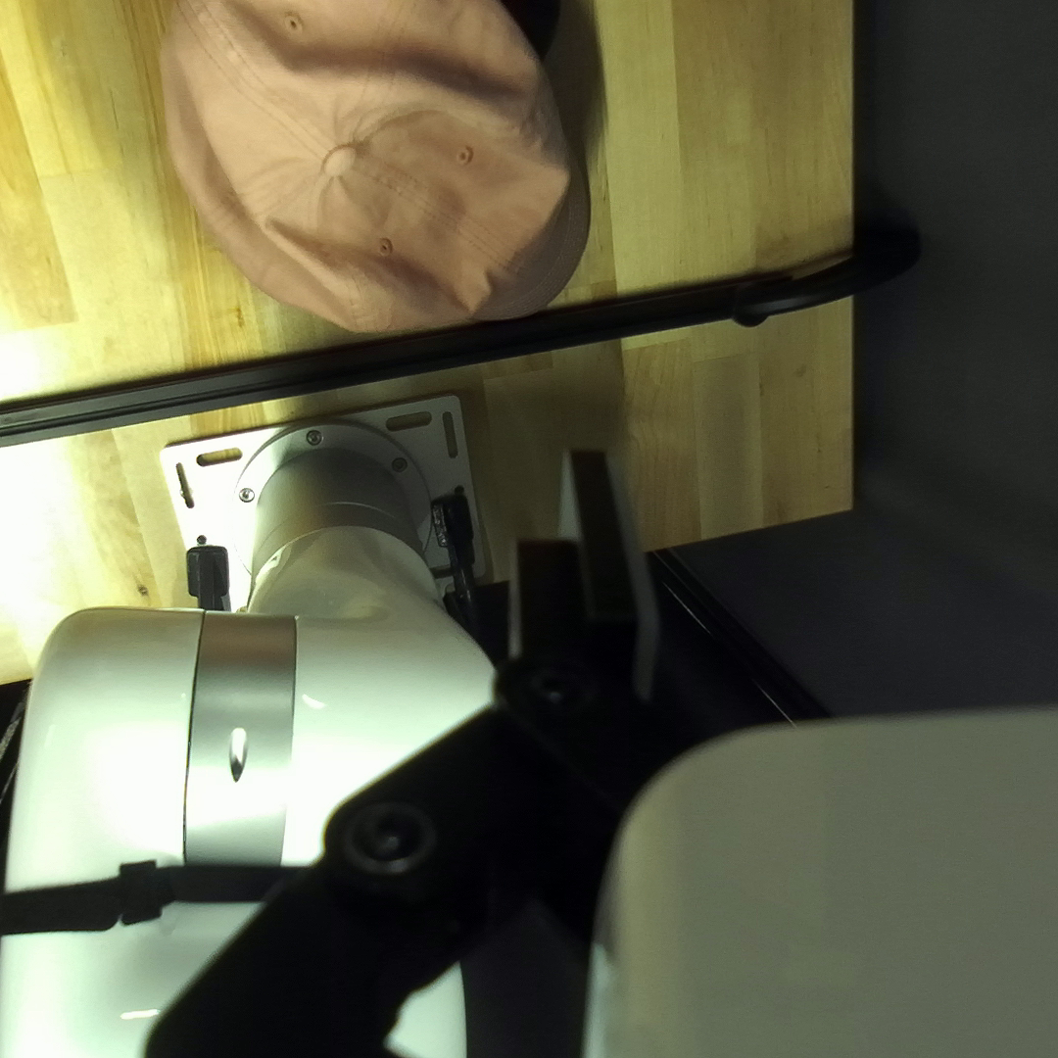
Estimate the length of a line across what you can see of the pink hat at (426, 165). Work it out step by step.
Real span ≈ 19.0 cm
Opposite edges: (175, 165), (577, 165)
Span in the image = 577 − 175 = 402 px
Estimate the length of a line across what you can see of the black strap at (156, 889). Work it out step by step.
Real span ≈ 9.6 cm
Opposite edges: (1, 918), (280, 866)
Span in the image = √((280 − 1)² + (918 − 866)²) = 284 px
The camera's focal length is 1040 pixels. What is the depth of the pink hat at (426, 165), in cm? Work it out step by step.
Distance = focal length × real span ÷ span in the image = 1040 × 19.0 ÷ 402 = 49.2 cm
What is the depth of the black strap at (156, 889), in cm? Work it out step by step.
Distance = focal length × real span ÷ span in the image = 1040 × 9.6 ÷ 284 = 35.2 cm
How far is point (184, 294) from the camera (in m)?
0.61
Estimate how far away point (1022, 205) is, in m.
0.53
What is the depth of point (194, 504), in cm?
65.4
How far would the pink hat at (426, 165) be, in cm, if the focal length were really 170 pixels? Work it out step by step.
Distance = focal length × real span ÷ span in the image = 170 × 19.0 ÷ 402 = 8.0 cm
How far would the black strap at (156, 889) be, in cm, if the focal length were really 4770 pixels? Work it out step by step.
Distance = focal length × real span ÷ span in the image = 4770 × 9.6 ÷ 284 = 161.2 cm
